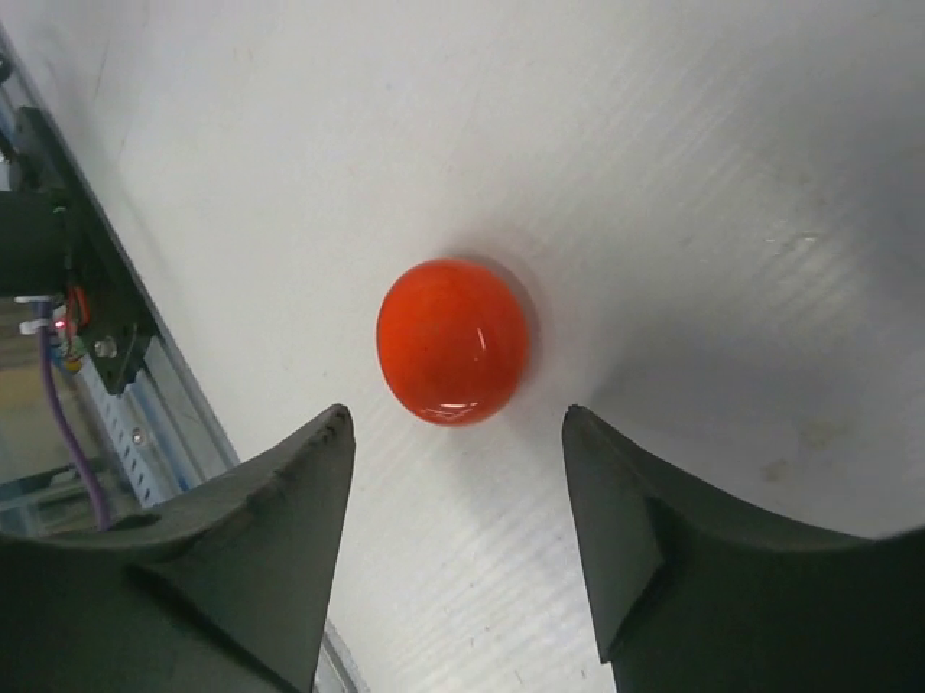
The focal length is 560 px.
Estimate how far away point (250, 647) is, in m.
0.078
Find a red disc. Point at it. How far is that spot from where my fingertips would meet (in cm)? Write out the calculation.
Where the fingertips would meet: at (459, 417), depth ≈ 14.9 cm
Red disc: at (451, 331), depth ≈ 15.5 cm
Ahead = object depth − fingertip depth = 15.5 − 14.9 = 0.6 cm
Right of the fingertips ≈ -0.2 cm
Down from the fingertips ≈ -2.3 cm
Distance = √(ahead² + right² + down²) = √(0.6² + (-0.2)² + (-2.3)²) = 2.4 cm
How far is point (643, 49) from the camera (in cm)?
13.3
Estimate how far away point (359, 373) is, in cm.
20.8
